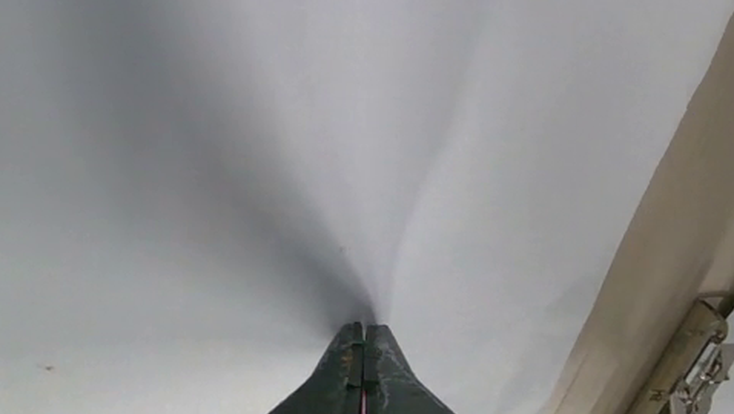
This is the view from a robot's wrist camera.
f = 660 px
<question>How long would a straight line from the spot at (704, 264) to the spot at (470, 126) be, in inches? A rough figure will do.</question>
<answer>3 inches</answer>
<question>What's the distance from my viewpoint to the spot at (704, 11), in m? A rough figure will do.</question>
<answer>0.13 meters</answer>
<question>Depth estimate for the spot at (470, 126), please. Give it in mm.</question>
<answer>131 millimeters</answer>
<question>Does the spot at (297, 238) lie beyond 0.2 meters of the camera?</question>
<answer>no</answer>
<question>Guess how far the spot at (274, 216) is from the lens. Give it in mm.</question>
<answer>129 millimeters</answer>
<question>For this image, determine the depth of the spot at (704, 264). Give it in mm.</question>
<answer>174 millimeters</answer>
